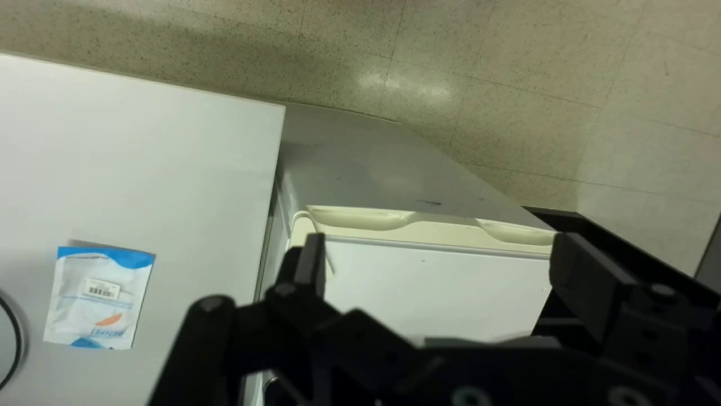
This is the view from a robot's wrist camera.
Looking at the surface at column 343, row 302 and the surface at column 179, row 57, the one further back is the surface at column 179, row 57.
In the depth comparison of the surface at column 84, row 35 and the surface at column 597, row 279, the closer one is the surface at column 597, row 279.
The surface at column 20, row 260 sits 684 mm from the camera.
